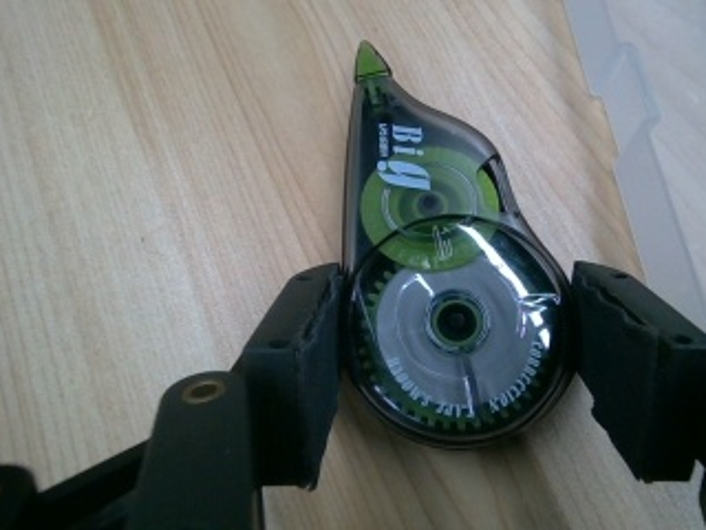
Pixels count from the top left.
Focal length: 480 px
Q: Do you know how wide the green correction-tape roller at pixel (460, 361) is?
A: 3.6 cm
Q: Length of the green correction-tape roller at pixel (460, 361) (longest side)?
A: 6.4 cm
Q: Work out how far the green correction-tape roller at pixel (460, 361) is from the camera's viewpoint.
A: 8.2 cm
